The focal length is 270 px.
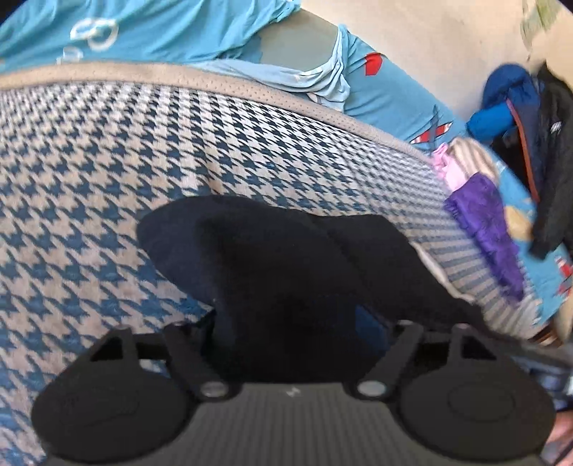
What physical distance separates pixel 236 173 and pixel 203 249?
0.130 metres

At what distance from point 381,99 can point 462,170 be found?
299mm

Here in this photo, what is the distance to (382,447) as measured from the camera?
41 millimetres

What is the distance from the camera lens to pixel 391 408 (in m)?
0.053

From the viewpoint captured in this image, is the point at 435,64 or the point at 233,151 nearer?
the point at 233,151

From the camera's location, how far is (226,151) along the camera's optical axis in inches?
9.53

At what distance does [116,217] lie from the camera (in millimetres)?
153

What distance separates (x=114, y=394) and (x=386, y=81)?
0.604 meters

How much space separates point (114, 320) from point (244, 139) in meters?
0.219

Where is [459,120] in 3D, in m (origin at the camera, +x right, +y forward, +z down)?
(0.522, 0.650, -0.397)

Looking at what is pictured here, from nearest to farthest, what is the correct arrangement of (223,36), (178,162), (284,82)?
(178,162), (223,36), (284,82)

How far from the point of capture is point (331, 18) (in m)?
0.355

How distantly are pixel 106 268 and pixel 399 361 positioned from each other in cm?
15.9

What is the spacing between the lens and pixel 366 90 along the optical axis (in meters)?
0.446

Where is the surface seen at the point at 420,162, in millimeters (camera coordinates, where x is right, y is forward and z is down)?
(309, 575, -205)

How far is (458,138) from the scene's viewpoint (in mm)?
612

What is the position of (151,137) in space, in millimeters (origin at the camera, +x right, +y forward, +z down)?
(-129, 204, -100)

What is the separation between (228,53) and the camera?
0.302 m

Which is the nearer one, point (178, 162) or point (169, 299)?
point (169, 299)

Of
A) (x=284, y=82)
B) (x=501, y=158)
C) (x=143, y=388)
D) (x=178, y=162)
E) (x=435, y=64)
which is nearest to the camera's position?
(x=143, y=388)

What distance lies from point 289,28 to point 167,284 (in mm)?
403

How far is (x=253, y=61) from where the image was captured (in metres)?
0.330

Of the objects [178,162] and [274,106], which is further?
[274,106]
